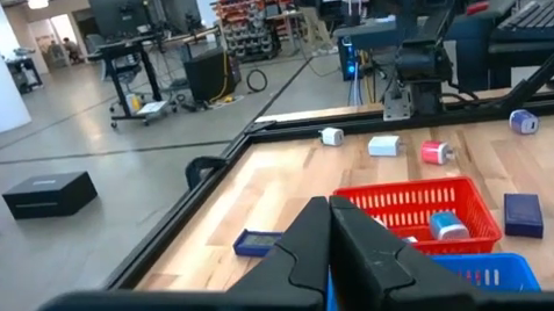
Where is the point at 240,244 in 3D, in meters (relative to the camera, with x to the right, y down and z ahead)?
(-0.044, 0.109, 0.470)

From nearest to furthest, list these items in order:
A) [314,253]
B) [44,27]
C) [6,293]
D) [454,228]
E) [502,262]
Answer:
1. [314,253]
2. [502,262]
3. [454,228]
4. [6,293]
5. [44,27]

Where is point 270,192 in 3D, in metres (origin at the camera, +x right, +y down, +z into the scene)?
(-0.010, 0.058, 0.600)

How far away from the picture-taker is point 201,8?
511.9 centimetres

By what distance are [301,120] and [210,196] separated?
29.8cm

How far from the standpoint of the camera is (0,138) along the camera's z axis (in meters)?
4.687

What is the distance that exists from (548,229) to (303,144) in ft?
1.443

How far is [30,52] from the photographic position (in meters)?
5.292

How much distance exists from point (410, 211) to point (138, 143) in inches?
141.84

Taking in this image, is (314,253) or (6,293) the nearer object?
(314,253)

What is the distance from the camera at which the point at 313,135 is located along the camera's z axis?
0.761 metres

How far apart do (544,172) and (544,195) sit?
5.8 centimetres

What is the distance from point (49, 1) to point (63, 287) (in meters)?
4.754

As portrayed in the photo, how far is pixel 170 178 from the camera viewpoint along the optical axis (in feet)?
9.250

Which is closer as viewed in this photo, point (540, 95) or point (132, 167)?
point (540, 95)

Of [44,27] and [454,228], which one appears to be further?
[44,27]

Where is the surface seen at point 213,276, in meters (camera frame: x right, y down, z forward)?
(-0.074, 0.141, 0.443)

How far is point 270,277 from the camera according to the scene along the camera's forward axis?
62 mm

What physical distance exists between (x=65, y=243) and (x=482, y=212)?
2.481m

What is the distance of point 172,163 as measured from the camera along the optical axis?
306.4 cm

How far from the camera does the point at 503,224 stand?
1.342 ft

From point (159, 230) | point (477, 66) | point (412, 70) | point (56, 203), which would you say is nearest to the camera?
point (159, 230)

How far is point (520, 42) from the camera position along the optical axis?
846mm
